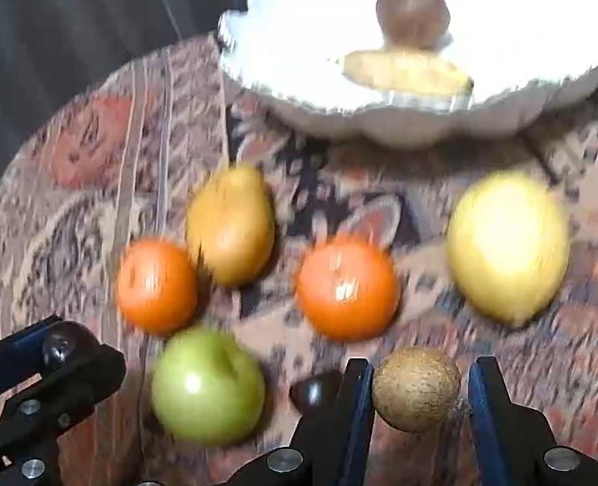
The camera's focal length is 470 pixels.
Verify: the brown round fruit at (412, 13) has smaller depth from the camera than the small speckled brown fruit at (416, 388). no
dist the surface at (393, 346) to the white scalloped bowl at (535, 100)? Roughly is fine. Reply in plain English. The estimated distance from the white scalloped bowl at (535, 100) to the surface at (393, 346) is 14 centimetres.
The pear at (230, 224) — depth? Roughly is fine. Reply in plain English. From where the picture was taken, the pear at (230, 224) is about 23 centimetres away.
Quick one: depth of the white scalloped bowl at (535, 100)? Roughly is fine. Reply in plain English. The camera sees the white scalloped bowl at (535, 100) at a depth of 20 centimetres.
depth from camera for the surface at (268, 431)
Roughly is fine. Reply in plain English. From where the picture was taken, the surface at (268, 431) is about 20 centimetres away.
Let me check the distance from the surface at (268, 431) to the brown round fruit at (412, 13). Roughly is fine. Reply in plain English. In the real scene, the surface at (268, 431) and the brown round fruit at (412, 13) are separated by 28 centimetres, point to point.
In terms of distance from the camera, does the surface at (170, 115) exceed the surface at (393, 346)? yes
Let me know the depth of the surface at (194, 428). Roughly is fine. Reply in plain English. The range from the camera to the surface at (194, 428) is 18 centimetres.
